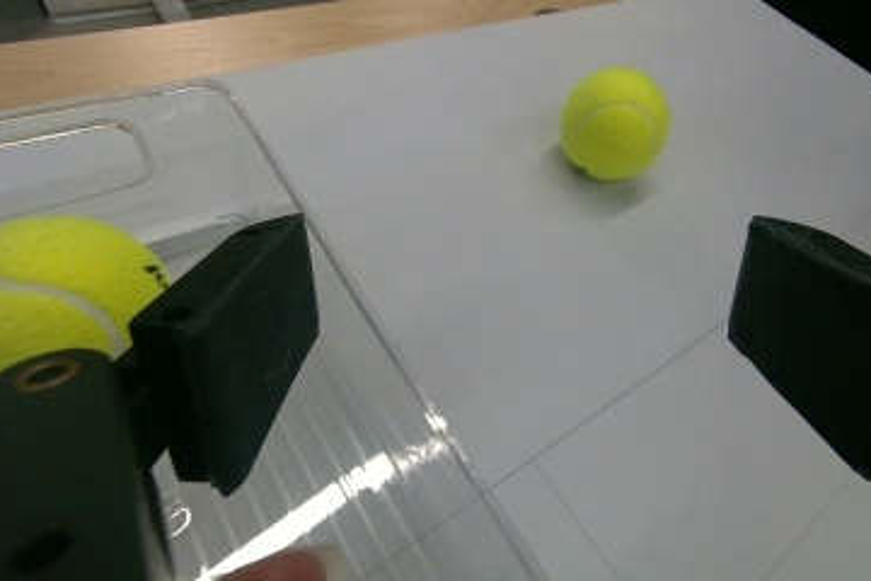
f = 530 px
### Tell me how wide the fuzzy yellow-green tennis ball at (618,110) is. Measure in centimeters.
6.1 cm

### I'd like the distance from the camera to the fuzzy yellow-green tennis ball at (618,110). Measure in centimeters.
29.5 cm

